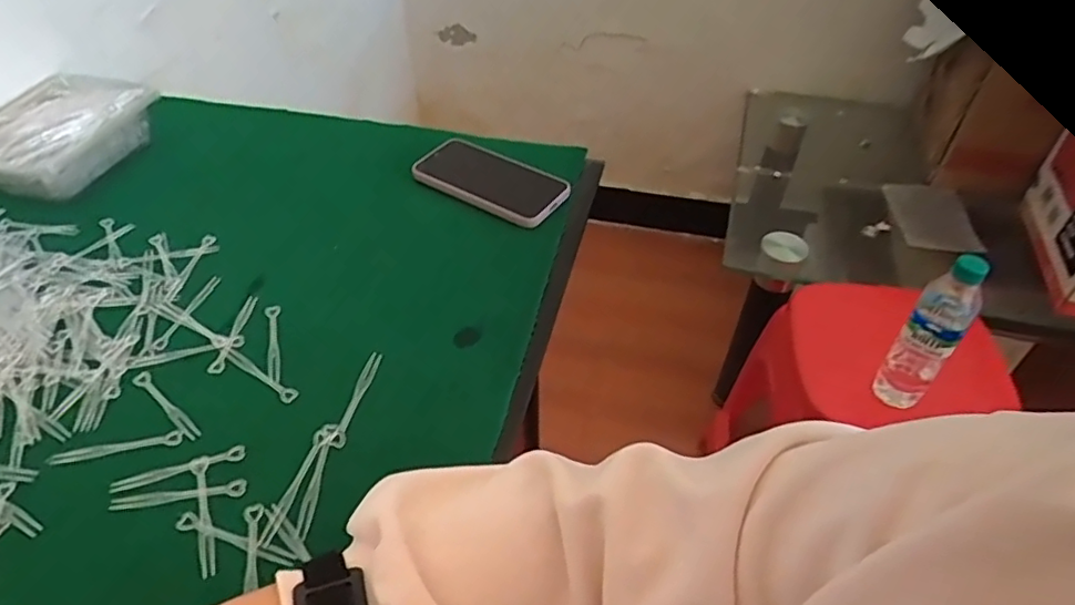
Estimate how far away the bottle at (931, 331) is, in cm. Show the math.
Endpoints: (982, 256), (883, 403)
Actual size ≈ 21.8 cm
Apparent size = √((982 − 883)² + (403 − 256)²) = 177 px
Focal length ≈ 660 px
Distance = focal length × actual size / apparent size = 660 × 21.8 / 177 = 81.3 cm
